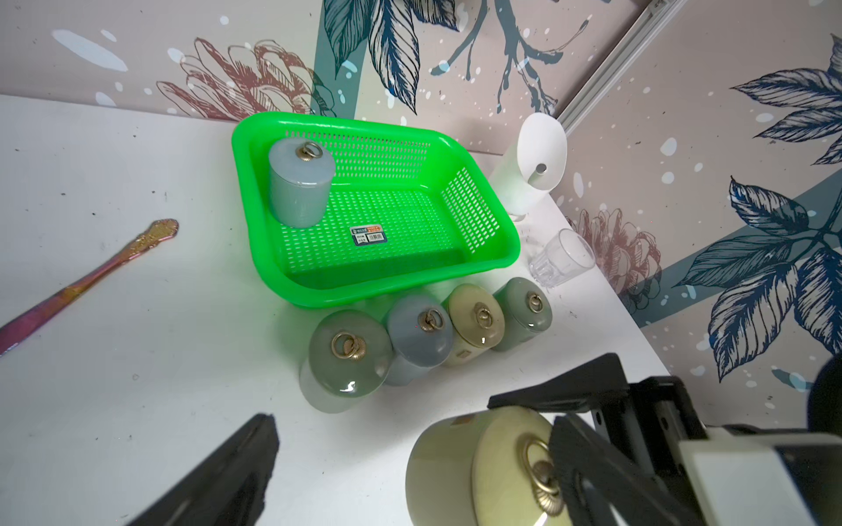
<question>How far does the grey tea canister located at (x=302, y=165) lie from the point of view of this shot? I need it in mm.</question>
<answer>361 millimetres</answer>
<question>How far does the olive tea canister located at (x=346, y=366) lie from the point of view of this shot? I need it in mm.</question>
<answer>262 millimetres</answer>
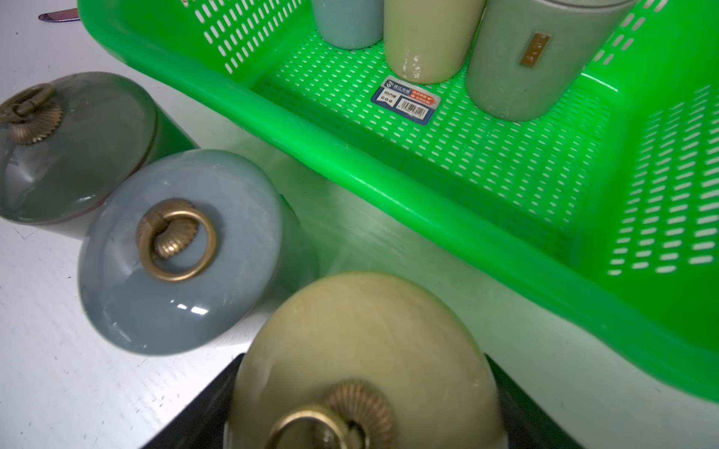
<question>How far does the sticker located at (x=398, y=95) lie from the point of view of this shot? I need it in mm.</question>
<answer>226 millimetres</answer>
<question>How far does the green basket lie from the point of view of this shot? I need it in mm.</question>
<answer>188 millimetres</answer>
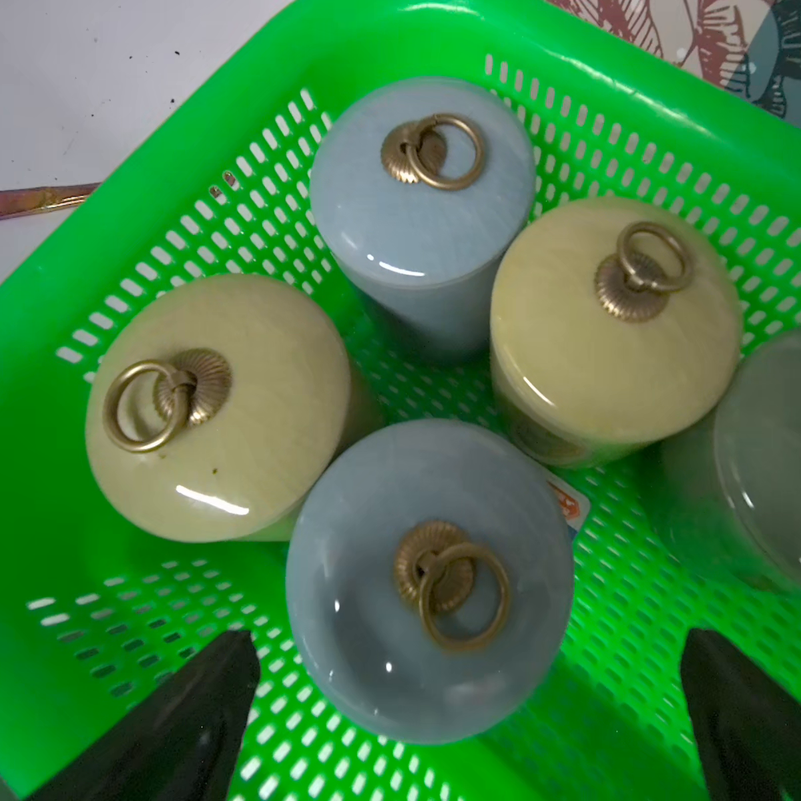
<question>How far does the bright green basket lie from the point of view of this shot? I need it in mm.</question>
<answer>132 millimetres</answer>
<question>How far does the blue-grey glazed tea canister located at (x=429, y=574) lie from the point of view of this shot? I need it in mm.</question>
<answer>112 millimetres</answer>
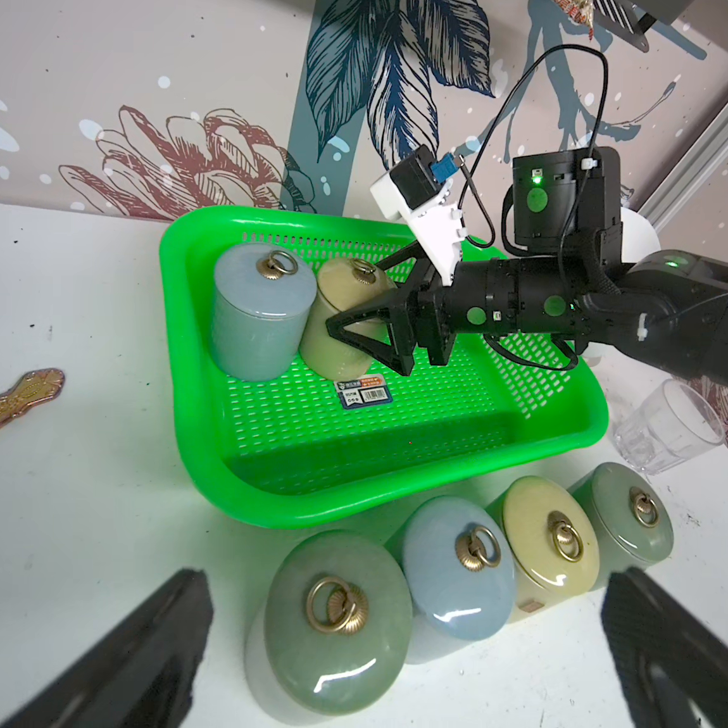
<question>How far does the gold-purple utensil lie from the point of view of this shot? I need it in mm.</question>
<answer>312 millimetres</answer>
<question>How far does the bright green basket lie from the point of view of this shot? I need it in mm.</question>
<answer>353 millimetres</answer>
